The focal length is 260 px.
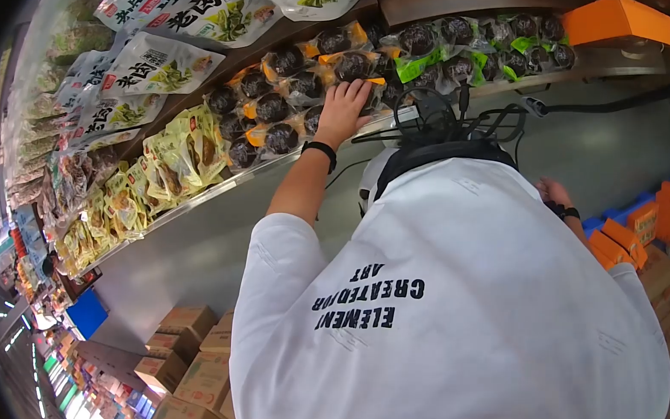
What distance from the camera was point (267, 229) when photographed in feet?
1.091

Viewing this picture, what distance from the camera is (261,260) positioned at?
293 millimetres

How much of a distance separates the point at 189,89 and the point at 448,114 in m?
0.657

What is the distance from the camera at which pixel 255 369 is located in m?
0.174

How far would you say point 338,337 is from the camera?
6.98 inches

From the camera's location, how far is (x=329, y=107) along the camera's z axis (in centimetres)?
53.4

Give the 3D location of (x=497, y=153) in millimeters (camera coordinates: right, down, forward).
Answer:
(225, -81, 312)

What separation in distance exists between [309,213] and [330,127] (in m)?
0.226

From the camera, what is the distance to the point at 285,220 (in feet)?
1.115

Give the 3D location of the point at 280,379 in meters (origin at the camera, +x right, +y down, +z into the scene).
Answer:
(-0.046, 0.127, 0.166)

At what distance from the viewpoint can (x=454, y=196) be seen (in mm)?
260

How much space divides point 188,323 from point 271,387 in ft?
6.875

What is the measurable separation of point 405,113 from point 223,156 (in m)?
0.513

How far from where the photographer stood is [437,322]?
15.6 cm

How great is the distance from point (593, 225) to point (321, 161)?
167.4 centimetres

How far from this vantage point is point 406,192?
325mm

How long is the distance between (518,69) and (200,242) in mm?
1868

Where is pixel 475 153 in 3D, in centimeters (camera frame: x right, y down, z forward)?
(17.9, -7.4, 29.9)
